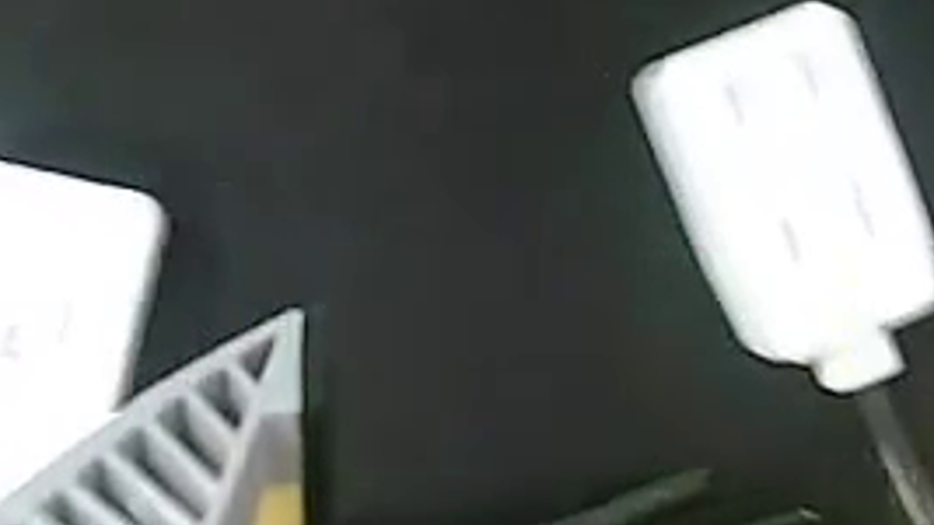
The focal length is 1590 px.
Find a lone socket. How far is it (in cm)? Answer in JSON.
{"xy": [788, 169], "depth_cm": 24.0}
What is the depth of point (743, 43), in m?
0.245
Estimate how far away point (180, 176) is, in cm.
24.6
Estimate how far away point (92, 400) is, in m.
0.222
